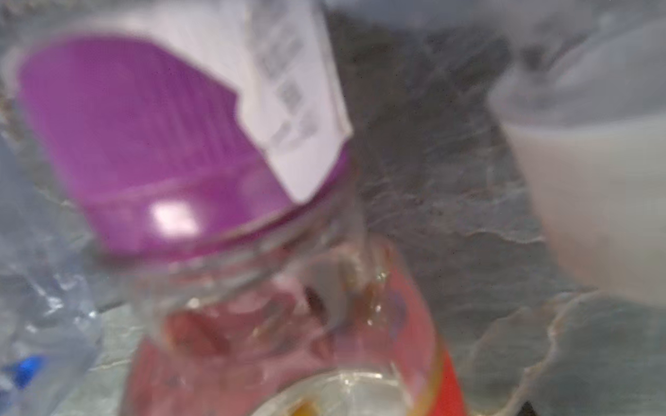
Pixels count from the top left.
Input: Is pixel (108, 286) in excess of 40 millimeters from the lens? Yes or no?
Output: Yes
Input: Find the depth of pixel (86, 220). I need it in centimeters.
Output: 8.2 centimeters
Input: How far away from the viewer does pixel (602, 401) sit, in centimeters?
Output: 9.3 centimeters
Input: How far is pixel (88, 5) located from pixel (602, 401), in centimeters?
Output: 14.8 centimeters
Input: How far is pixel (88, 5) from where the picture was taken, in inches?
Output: 2.7 inches
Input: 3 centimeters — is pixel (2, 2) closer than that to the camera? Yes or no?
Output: No
